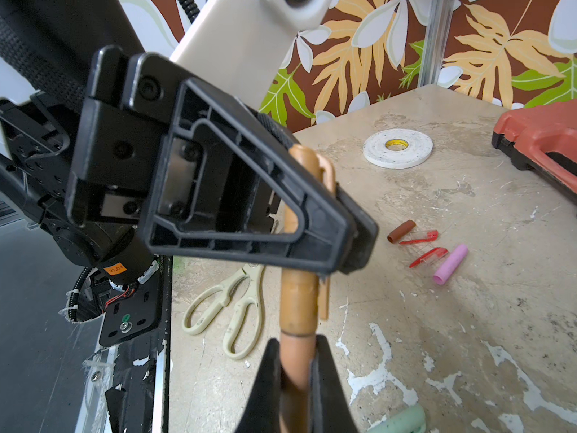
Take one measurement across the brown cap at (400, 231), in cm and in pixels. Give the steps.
Physical span: about 4.5 cm
Opposite edges: (388, 241), (413, 221)
Span in the image = sqrt((413 - 388)^2 + (241 - 221)^2) = 32 px
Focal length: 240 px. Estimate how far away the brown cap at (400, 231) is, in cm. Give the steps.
Depth = focal length * physical span / span in the image = 240 * 4.5 / 32 = 33.8 cm
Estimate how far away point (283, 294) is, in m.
0.079
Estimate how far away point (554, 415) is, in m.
0.190
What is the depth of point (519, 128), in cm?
36.7
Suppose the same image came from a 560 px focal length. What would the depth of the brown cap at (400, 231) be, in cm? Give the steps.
Depth = focal length * physical span / span in the image = 560 * 4.5 / 32 = 78.8 cm
